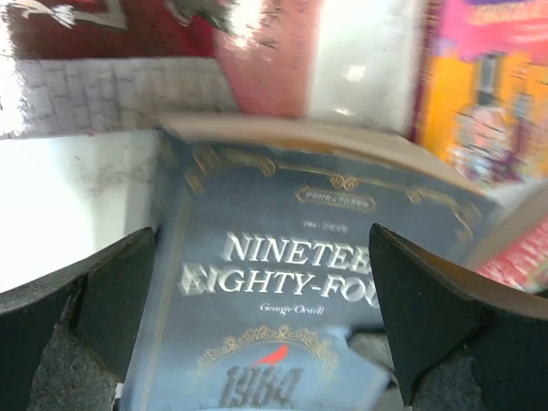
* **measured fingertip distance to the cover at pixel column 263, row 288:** 0.038 metres
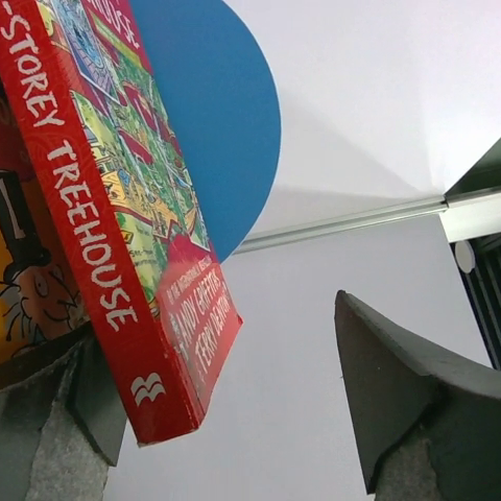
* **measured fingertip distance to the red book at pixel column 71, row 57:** 0.093 metres
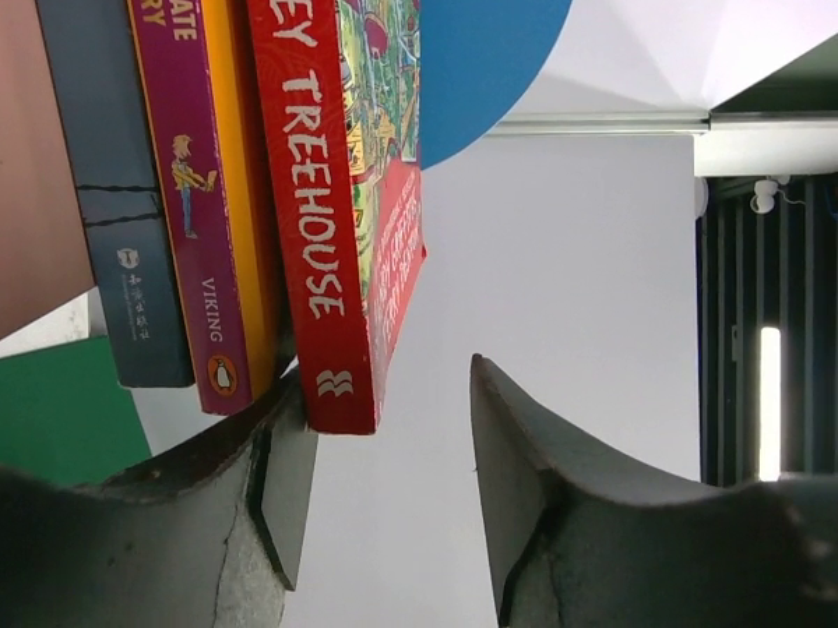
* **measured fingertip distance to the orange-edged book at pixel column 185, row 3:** 0.096 metres
